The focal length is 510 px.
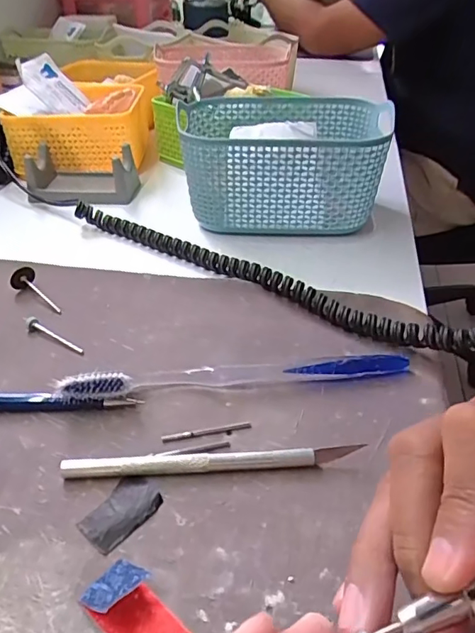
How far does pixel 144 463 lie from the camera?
22.9 centimetres

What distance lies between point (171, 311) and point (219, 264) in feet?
0.20

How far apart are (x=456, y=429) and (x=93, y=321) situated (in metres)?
0.24

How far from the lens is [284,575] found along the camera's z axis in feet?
0.64

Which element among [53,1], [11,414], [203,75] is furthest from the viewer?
[53,1]

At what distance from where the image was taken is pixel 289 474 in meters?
0.23

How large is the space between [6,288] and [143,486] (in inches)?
7.97

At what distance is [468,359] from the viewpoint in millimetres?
1376

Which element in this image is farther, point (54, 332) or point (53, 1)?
point (53, 1)

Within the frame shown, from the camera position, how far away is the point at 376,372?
0.28m

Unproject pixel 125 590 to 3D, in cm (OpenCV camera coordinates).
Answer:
(-4.0, 9.8, 18.1)

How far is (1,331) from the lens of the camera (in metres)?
0.32

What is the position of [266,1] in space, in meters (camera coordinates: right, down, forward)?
(0.070, -0.769, 1.235)

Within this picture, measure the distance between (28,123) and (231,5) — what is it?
1116 mm

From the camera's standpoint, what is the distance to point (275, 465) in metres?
0.23

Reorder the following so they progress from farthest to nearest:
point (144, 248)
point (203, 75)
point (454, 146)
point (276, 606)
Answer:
1. point (454, 146)
2. point (203, 75)
3. point (144, 248)
4. point (276, 606)

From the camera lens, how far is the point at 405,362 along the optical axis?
286mm

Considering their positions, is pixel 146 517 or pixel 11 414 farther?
pixel 11 414

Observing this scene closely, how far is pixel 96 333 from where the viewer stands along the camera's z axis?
1.042 feet

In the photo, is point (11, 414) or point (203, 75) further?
point (203, 75)

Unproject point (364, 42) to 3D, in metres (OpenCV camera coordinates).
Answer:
(0.274, -0.594, 1.095)

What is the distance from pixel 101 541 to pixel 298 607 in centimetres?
8.2

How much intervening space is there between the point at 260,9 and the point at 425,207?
2.340 feet
